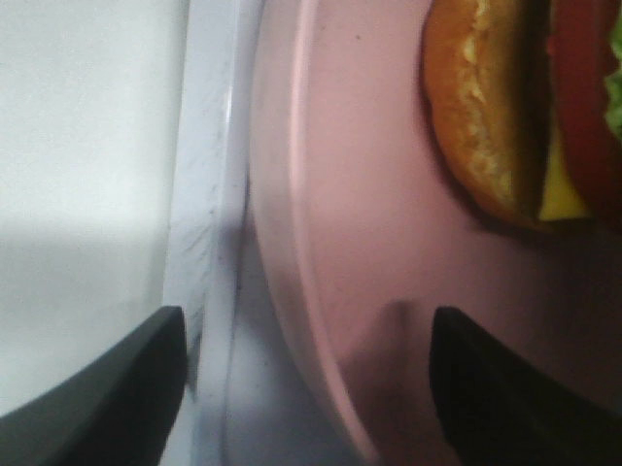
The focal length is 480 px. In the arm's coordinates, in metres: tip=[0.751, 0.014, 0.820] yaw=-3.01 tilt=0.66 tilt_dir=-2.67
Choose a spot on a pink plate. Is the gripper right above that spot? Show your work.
Pink plate: at (372, 240)
Where the gripper would land: (275, 320)
Error right in the image: about 0.029 m
Error up in the image: about 0.020 m
Image right, in the arm's axes = (cos(yaw), sin(yaw)) = (cos(-3.01), sin(-3.01)) = (-0.991, -0.131)
Image up, in the arm's axes = (-sin(yaw), cos(yaw)) = (0.131, -0.991)
Move = error right * image right + error up * image up = 0.029 * (-0.991, -0.131) + 0.020 * (0.131, -0.991) = (-0.026, -0.024) m
Target = tip + move = (0.751, 0.014) + (-0.026, -0.024) = (0.725, -0.010) m
Distance to move = sqrt((-0.026)^2 + (-0.024)^2) = 0.035 m
Lined up (within 0.02 m)? 0.035 >= 0.02, so no
